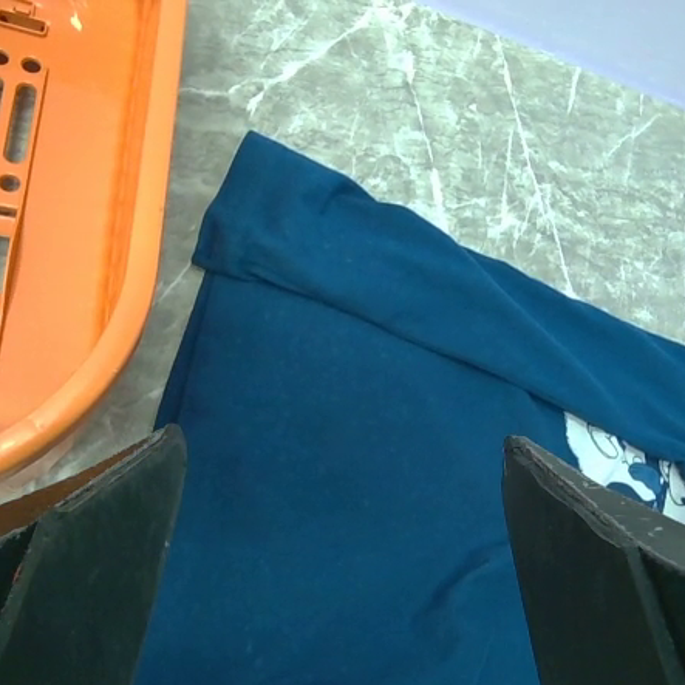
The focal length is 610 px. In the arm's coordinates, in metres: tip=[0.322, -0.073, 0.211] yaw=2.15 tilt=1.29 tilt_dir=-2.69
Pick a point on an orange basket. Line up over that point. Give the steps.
Orange basket: at (25, 112)
Spot straight below the gripper: (206, 533)
Gap right in the picture ≈ -0.127 m
Gap up in the picture ≈ 0.217 m
Picture right, in the arm's axes = (cos(yaw), sin(yaw)) = (cos(2.15), sin(2.15)) = (-0.547, 0.837)
Picture up, in the arm's axes = (-sin(yaw), cos(yaw)) = (-0.837, -0.547)
Move = gap right · picture right + gap up · picture up = -0.127 · (-0.547, 0.837) + 0.217 · (-0.837, -0.547) = (-0.112, -0.225) m
New position = tip + move = (0.322, -0.073) + (-0.112, -0.225) = (0.210, -0.298) m
Distance to move = √((-0.112)² + (-0.225)²) = 0.251 m
Lined up before the move (within 0.02 m)? 0.251 ≥ 0.02, so no
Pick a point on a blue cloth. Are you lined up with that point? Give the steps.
Blue cloth: at (362, 359)
Spot straight below the gripper: (206, 533)
Gap right in the picture ≈ 0.084 m
Gap up in the picture ≈ 0.112 m
Picture right, in the arm's axes = (cos(yaw), sin(yaw)) = (cos(2.15), sin(2.15)) = (-0.547, 0.837)
Picture up, in the arm's axes = (-sin(yaw), cos(yaw)) = (-0.837, -0.547)
Move = gap right · picture right + gap up · picture up = 0.084 · (-0.547, 0.837) + 0.112 · (-0.837, -0.547) = (-0.140, 0.009) m
New position = tip + move = (0.322, -0.073) + (-0.140, 0.009) = (0.182, -0.064) m
Distance to move = √((-0.140)² + 0.009²) = 0.140 m
Lined up (within 0.02 m)? 0.140 ≥ 0.02, so no
